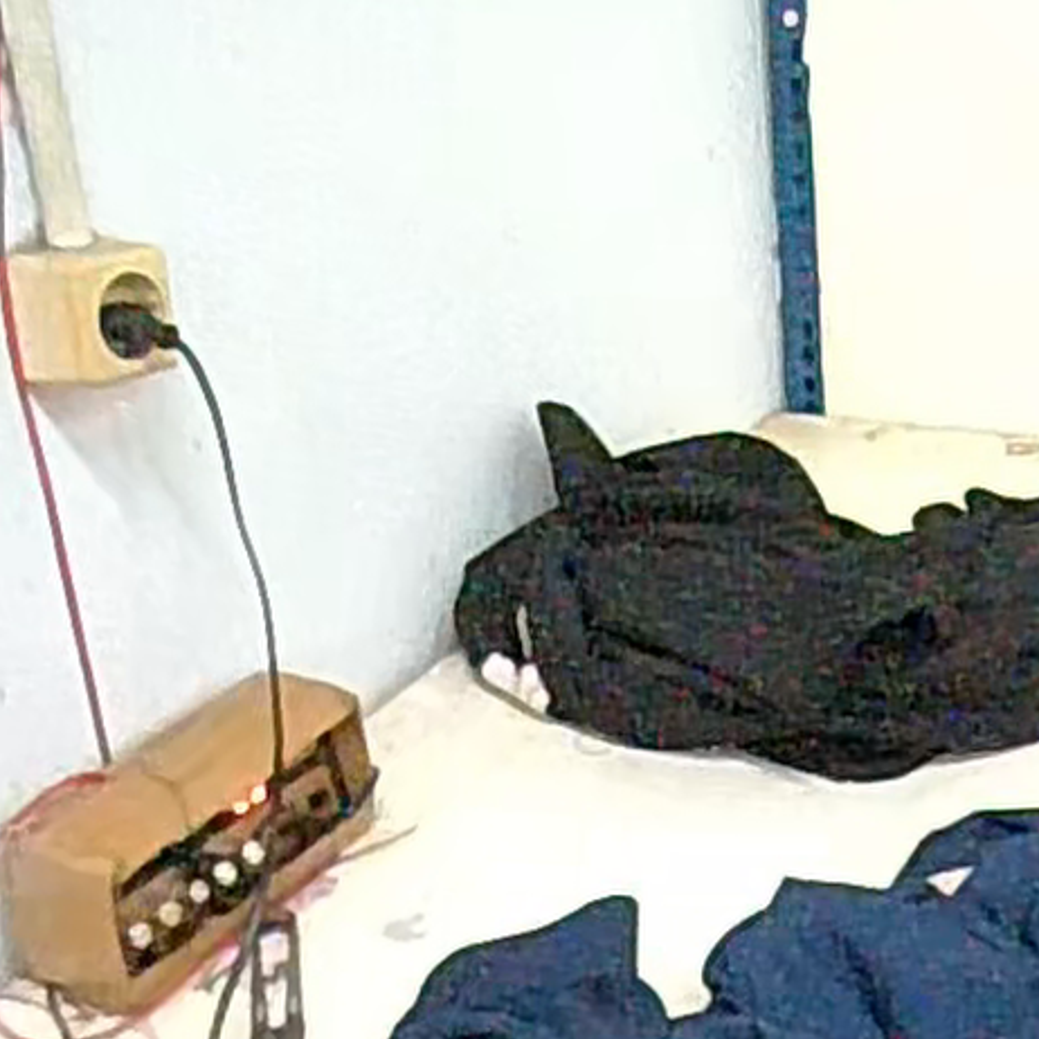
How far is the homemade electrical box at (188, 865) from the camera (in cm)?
79.6
